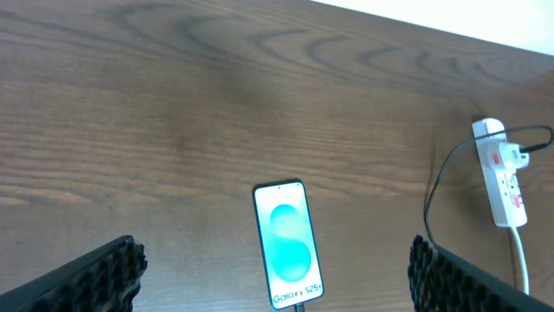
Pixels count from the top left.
1. Estimate how far from the lens the spot at (300, 23) is. (in inches) Number only.
18.9
2. which of the spot at (351, 43) and the spot at (236, 230) does the camera see from farther away
spot at (351, 43)
3. I want to know how far the spot at (499, 247) is from the camera. (in inches) Number only.
20.1
4. Quick one: depth of the spot at (541, 221)? (in inches) Number only.
22.1
5. How far back from the lens is the spot at (430, 129)? (in inches) Number only.
20.6
6. At what distance from the camera does the spot at (508, 269) appear? (in inches) Number only.
19.8
7. Please estimate how far the spot at (508, 269) lies from the spot at (236, 230). (in inches) Number only.
19.7
